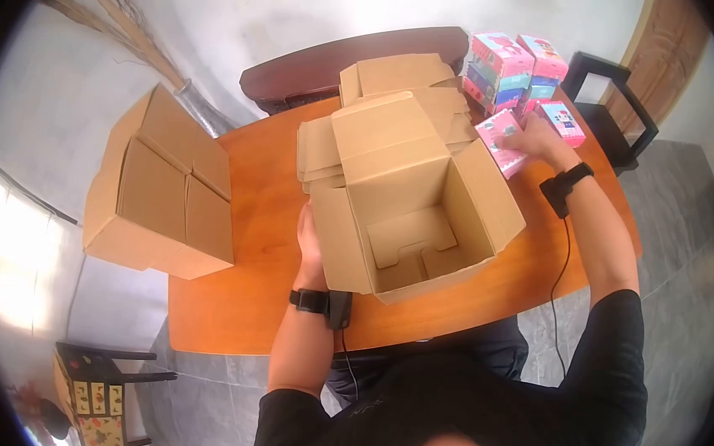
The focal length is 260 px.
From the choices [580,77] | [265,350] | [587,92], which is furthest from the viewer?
[587,92]

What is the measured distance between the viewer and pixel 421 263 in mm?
426

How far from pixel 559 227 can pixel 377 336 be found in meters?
0.411

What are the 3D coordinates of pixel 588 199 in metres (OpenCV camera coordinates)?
(0.303, -0.032, 0.236)

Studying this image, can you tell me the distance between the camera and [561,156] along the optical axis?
0.281 m

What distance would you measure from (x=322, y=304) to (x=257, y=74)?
2.589 feet

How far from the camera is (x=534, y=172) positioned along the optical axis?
0.410m

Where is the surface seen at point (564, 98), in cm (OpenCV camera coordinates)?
(61.1, -37.3, 51.1)

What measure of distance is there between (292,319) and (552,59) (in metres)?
0.668

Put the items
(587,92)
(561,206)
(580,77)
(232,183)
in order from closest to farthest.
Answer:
(561,206)
(232,183)
(580,77)
(587,92)

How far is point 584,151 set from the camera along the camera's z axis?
1.332 ft

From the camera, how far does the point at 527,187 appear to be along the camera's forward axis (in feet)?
1.355

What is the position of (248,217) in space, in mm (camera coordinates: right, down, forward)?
(-239, -11, 536)

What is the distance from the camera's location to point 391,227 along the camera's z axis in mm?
467

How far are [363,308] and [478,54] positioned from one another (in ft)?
1.740

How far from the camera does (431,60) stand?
52.9cm

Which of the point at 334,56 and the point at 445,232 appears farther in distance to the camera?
the point at 334,56

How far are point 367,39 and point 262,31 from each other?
368mm

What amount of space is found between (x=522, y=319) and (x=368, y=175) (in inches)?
45.93

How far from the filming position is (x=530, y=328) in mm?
983

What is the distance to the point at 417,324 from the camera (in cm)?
39.9

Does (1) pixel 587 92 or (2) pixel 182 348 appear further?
(1) pixel 587 92

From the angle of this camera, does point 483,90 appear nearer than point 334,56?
Yes
